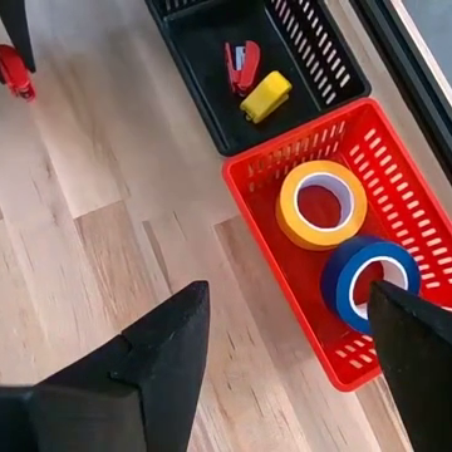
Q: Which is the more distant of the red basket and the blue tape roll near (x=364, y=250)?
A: The red basket
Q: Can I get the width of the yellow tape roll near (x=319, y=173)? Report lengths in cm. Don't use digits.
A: Six centimetres
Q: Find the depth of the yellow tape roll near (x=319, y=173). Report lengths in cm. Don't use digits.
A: Twenty-eight centimetres
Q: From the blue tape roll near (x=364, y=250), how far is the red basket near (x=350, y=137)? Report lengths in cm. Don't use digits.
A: Nine centimetres
